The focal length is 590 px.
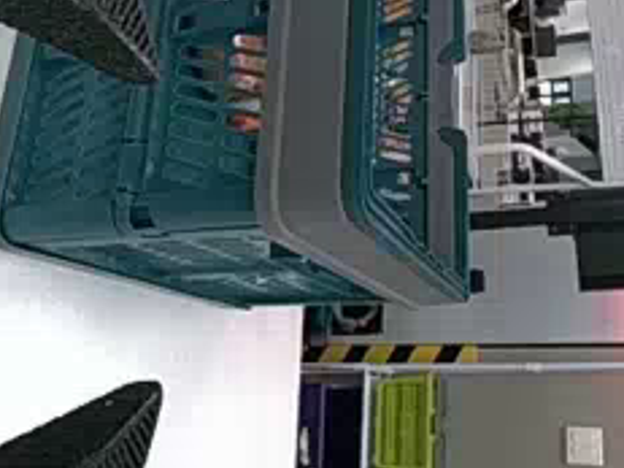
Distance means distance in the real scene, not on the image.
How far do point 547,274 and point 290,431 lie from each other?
1.687m

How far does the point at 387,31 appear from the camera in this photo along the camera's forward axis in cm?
64.8

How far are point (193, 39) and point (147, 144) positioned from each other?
7.1 cm

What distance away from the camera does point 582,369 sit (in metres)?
1.800

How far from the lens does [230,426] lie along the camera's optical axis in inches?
24.79

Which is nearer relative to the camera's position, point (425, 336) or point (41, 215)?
point (41, 215)

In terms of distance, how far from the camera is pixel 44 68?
0.407m

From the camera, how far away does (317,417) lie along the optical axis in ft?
5.940

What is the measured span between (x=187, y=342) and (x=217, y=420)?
0.314 ft

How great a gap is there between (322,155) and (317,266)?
0.505ft

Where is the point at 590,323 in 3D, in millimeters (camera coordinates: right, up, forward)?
(1029, -331, 2051)

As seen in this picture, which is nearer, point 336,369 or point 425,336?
point 336,369

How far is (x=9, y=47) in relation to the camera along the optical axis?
41.1cm

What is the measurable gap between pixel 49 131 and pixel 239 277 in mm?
181

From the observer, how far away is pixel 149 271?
49.8cm

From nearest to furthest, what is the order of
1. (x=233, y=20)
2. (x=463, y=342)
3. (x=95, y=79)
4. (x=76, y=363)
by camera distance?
(x=233, y=20) < (x=95, y=79) < (x=76, y=363) < (x=463, y=342)

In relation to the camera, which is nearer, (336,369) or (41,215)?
(41,215)

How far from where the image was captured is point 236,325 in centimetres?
64.7

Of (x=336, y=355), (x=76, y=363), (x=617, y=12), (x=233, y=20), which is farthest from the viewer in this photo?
(x=336, y=355)

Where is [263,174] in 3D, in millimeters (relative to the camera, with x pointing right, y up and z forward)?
(-23, 30, 301)

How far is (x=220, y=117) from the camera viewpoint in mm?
340

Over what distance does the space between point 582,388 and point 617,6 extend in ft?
4.206

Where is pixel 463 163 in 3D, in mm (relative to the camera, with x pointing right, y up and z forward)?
(153, 71, 575)
